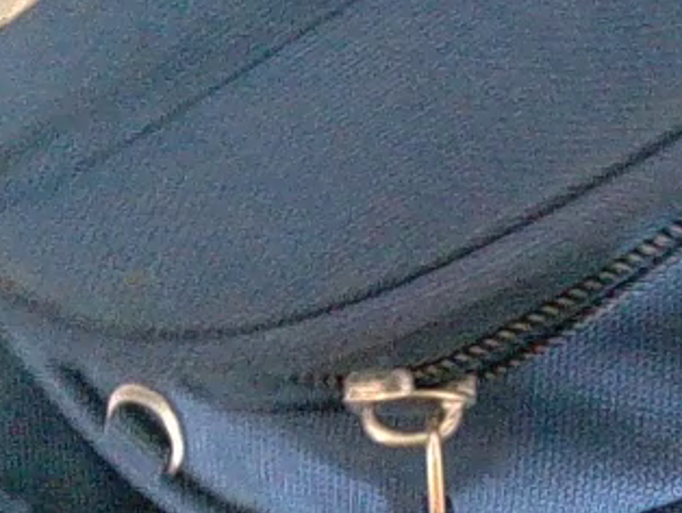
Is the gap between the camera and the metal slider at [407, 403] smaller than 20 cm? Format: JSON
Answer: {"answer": true}
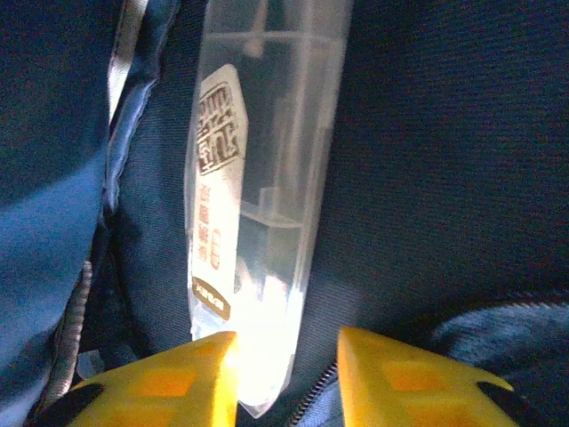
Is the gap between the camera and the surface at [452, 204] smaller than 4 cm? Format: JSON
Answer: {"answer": false}
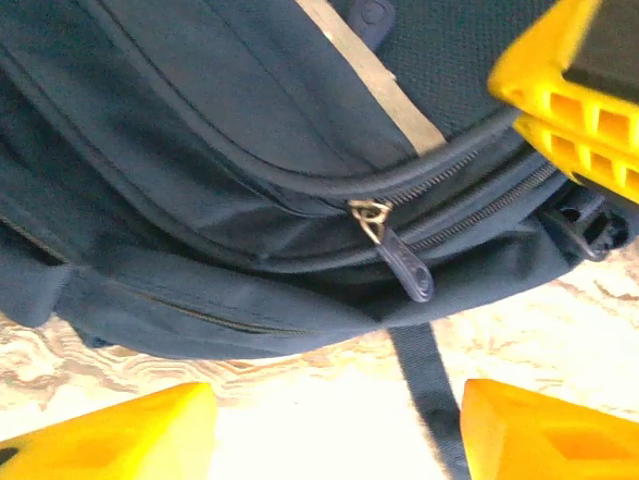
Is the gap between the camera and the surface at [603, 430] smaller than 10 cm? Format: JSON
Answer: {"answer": true}
